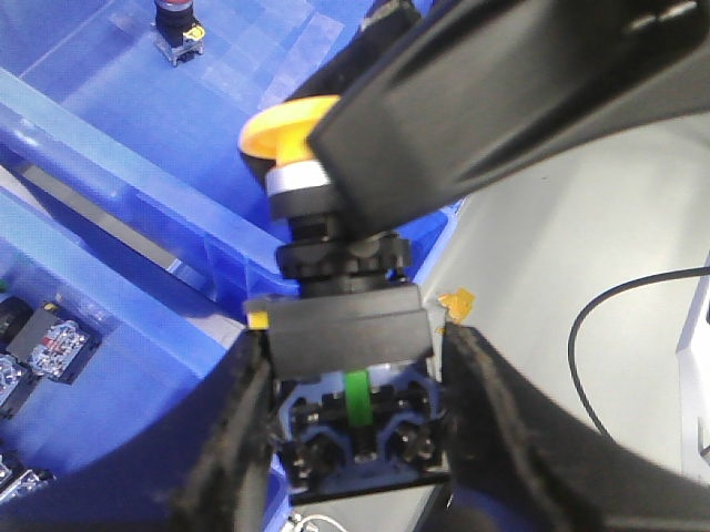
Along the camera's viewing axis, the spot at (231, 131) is 47.3 centimeters out.
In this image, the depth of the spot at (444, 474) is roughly 10.7 centimeters.
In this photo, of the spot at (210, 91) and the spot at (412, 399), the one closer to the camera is the spot at (412, 399).
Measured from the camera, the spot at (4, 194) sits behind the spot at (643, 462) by 18.3 centimeters.
